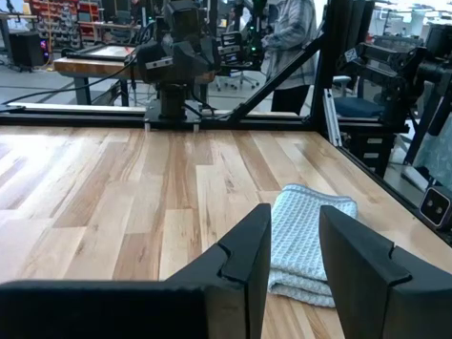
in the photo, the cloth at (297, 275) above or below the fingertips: below
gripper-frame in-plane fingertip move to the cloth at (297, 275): right 2 cm, then down 14 cm
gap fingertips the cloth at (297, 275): 21 cm
